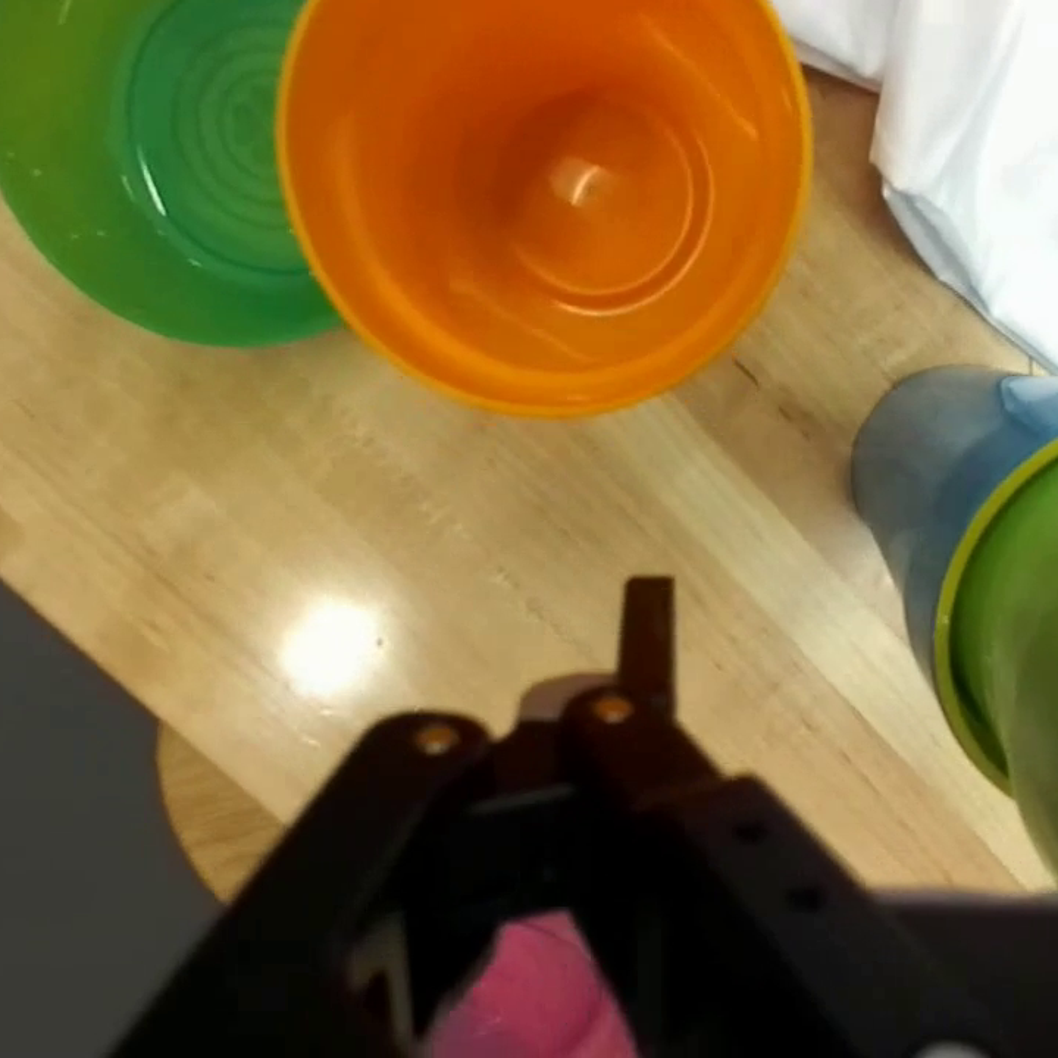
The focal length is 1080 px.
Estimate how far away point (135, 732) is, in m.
1.472
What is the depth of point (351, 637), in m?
0.361
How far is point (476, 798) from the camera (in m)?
0.109
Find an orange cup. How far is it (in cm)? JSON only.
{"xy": [544, 149], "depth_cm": 31.5}
